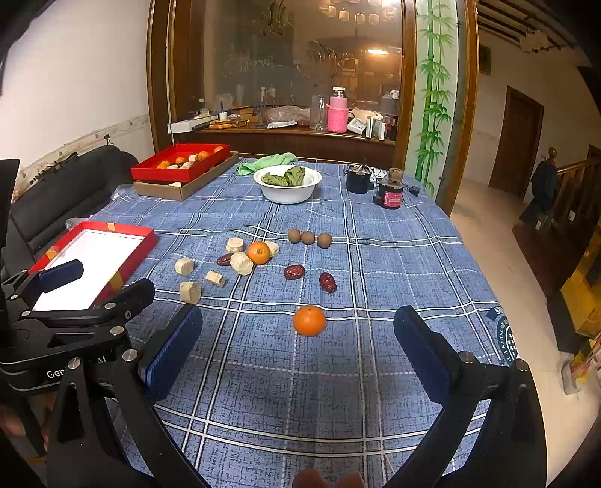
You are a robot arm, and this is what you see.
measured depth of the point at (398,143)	76 cm
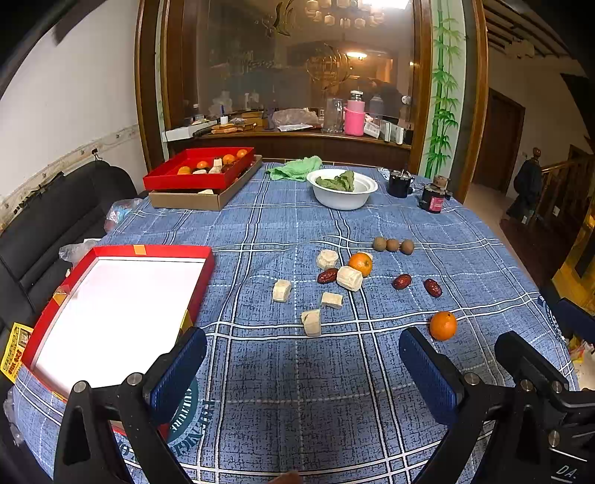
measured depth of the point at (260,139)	83 cm
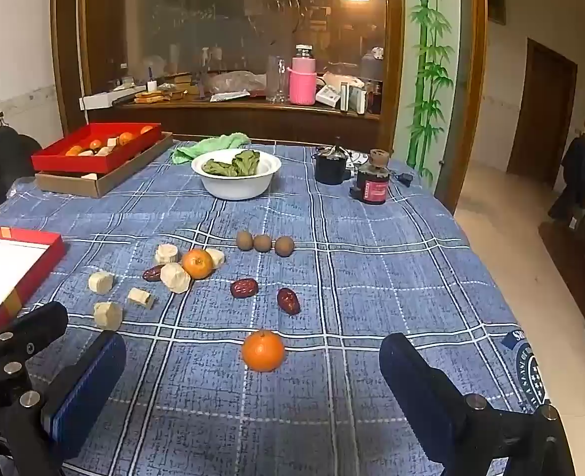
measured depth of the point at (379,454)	18 cm
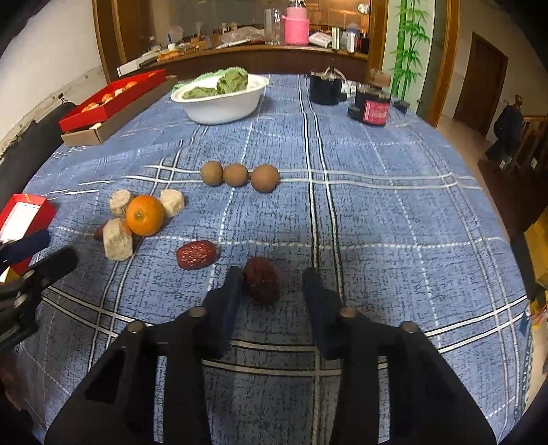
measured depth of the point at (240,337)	11 cm
